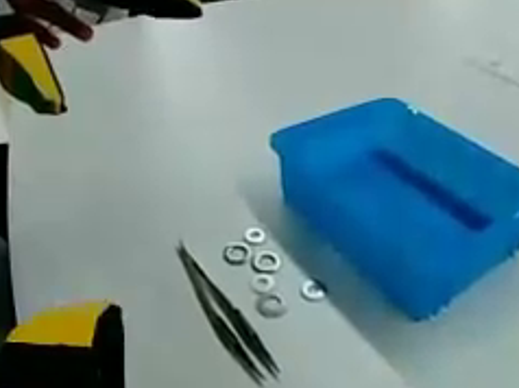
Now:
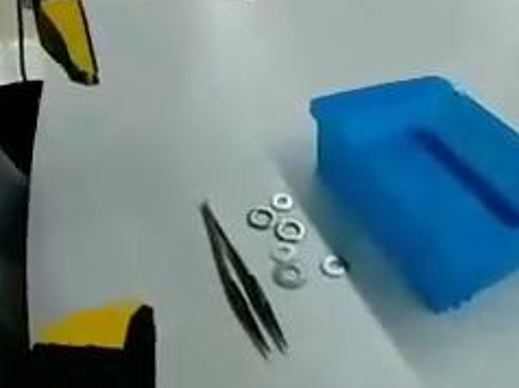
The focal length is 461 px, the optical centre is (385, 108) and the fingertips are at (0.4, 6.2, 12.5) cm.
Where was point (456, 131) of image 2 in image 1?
[414, 148]
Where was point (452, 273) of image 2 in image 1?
[426, 282]
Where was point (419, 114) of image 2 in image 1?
[377, 136]
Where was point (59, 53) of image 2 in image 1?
[23, 89]
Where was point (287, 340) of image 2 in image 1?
[278, 366]
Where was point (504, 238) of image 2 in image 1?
[472, 242]
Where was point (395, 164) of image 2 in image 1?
[359, 186]
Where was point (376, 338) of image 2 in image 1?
[362, 354]
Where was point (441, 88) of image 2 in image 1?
[395, 108]
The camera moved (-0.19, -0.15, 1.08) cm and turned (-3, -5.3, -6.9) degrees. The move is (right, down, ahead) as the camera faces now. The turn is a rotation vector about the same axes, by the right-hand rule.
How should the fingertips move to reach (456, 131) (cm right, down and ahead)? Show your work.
Match in image 1: (414, 148)
Lens distortion: small
Without the rotation = (414, 148) rotated by (3, 5.3, 6.9) degrees = (453, 130)
Parallax in x = 453 − 456 = -3 px, too small to triangulate
Depth ≈ 36.7 cm
Right of the camera = (x − centre x) × depth / focal length = (456 − 385) × 36.7 / 461 = 5.7 cm
Down from the camera = (y − centre y) × depth / focal length = (131 − 108) × 36.7 / 461 = 1.8 cm
From the fingertips = (right, down, depth) − fingertips = (5.7, 1.8, 36.7) − (0.4, 6.2, 12.5) = (5.3, -4.4, 24.2) cm
Is that point where the fingertips would close? no
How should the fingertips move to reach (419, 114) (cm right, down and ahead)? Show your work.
Match in image 1: (377, 136)
Lens distortion: small
Without the rotation = (377, 136) rotated by (3, 5.3, 6.9) degrees = (418, 113)
Parallax in x = 418 − 419 = -1 px, too small to triangulate
Depth ≈ 38.4 cm
Right of the camera = (x − centre x) × depth / focal length = (419 − 385) × 38.4 / 461 = 2.8 cm
Down from the camera = (y − centre y) × depth / focal length = (114 − 108) × 38.4 / 461 = 0.5 cm
From the fingertips = (right, down, depth) − fingertips = (2.8, 0.5, 38.4) − (0.4, 6.2, 12.5) = (2.4, -5.7, 25.9) cm
Is that point where the fingertips would close? no
